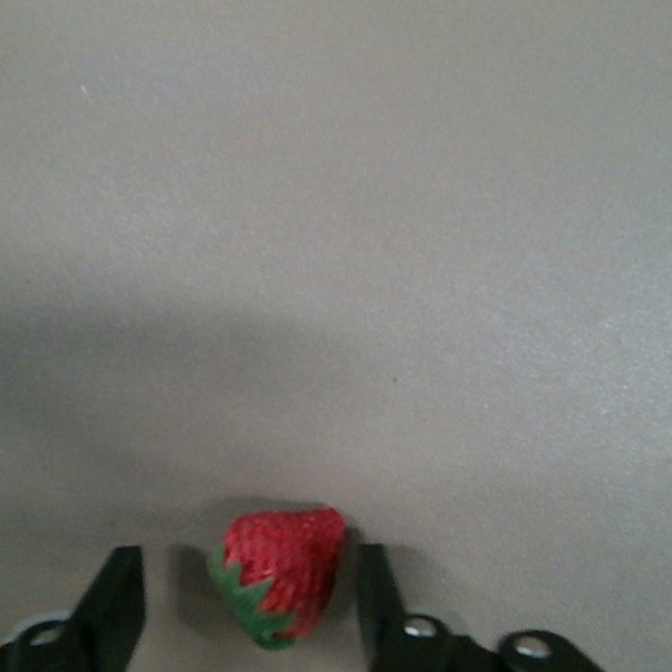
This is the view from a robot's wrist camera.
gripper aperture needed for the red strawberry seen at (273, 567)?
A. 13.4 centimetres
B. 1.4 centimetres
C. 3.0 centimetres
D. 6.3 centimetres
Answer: C. 3.0 centimetres
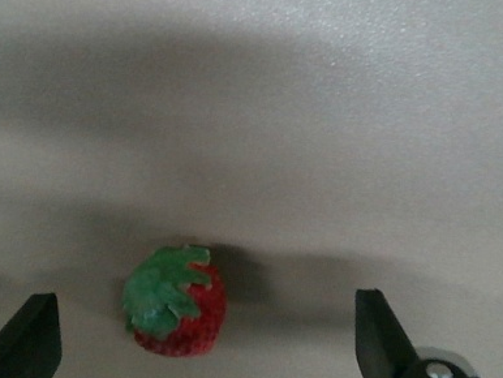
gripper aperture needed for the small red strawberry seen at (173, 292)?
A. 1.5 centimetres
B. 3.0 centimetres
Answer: B. 3.0 centimetres
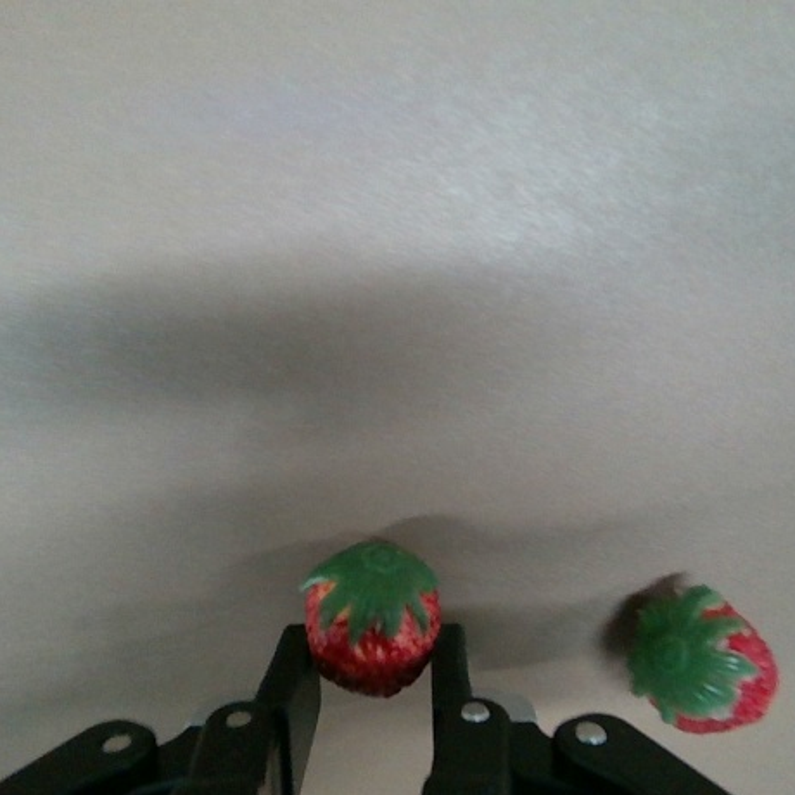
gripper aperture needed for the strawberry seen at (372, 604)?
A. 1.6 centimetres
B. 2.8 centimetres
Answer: B. 2.8 centimetres
